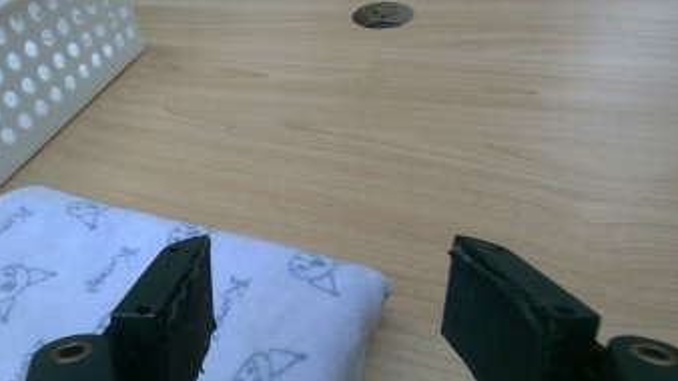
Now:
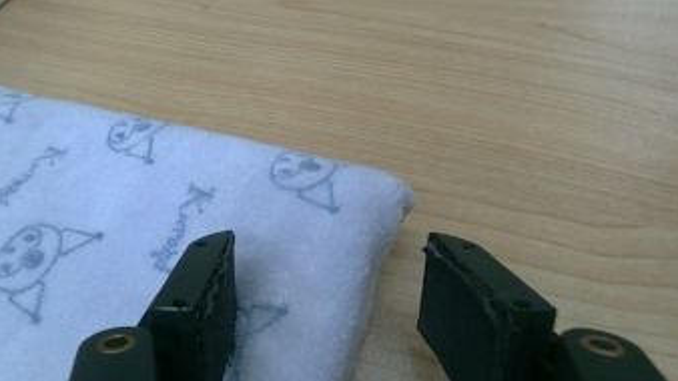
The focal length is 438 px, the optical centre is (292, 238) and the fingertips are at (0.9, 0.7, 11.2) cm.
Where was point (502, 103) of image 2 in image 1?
[460, 208]
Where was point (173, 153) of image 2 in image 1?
[217, 254]
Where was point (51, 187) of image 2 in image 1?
[128, 279]
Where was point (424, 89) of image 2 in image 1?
[401, 196]
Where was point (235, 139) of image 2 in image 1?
[263, 243]
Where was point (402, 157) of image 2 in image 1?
[385, 251]
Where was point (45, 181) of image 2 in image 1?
[123, 274]
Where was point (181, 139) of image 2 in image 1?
[223, 243]
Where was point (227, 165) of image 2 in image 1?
[258, 262]
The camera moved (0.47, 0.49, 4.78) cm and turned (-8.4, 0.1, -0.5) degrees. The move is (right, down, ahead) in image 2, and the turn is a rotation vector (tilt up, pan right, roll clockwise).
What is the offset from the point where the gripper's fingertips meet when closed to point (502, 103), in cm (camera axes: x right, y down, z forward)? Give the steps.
In image 1: (460, 208)
Lens distortion: small
Corrected for the turn = (460, 208) rotated by (8.4, -0.1, 0.5) degrees = (463, 144)
Disparity in y = 144 - 103 = 41 px
Pixels from centre = 144 - 238 = -94 px
Depth = (focal length * move down - pixels from centre * move ahead) / disparity = (438 * 0.49 - (-94) * 4.78) / 41 = (214.62 - (-449.32)) / 41 = 663.94 / 41 = 16.2 cm
Right of the camera = (x - centre x) * depth / focal length = (502 - 292) * 16.2 / 438 = 7.8 cm
Down from the camera = (y - centre y) * depth / focal length = (103 - 238) * 16.2 / 438 = -5.0 cm
From the fingertips = (right, down, depth) - fingertips = (7.8, -5.0, 16.2) - (0.9, 0.7, 11.2) = (6.9, -5.7, 5.0) cm
Between the fingers? no
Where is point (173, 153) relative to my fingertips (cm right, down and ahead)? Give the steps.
In image 1: (217, 254)
Lens distortion: small
Corrected for the turn = (217, 254) rotated by (8.4, -0.1, 0.5) degrees = (216, 189)
Disparity in x = 216 - 173 = 43 px
Pixels from centre = 216 - 292 = -76 px
Depth = (focal length * move right - pixels from centre * move ahead) / disparity = (438 * 0.47 - (-76) * 4.78) / 43 = (205.86 - (-363.28)) / 43 = 569.14 / 43 = 13.2 cm
Right of the camera = (x - centre x) * depth / focal length = (173 - 292) * 13.2 / 438 = -3.6 cm
Down from the camera = (y - centre y) * depth / focal length = (153 - 238) * 13.2 / 438 = -2.6 cm
From the fingertips = (right, down, depth) - fingertips = (-3.6, -2.6, 13.2) - (0.9, 0.7, 11.2) = (-4.5, -3.3, 2.0) cm
Between the fingers? no
